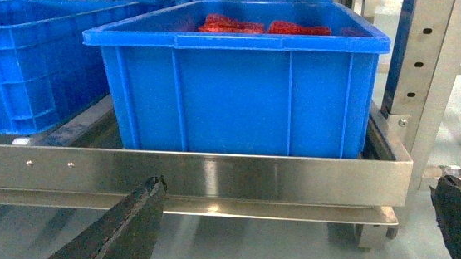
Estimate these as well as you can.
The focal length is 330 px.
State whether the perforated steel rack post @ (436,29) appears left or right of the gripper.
right
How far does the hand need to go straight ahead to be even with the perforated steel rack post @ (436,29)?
14.8 in
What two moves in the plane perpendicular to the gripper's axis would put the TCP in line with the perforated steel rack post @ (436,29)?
right: 8.6 in; down: 2.4 in
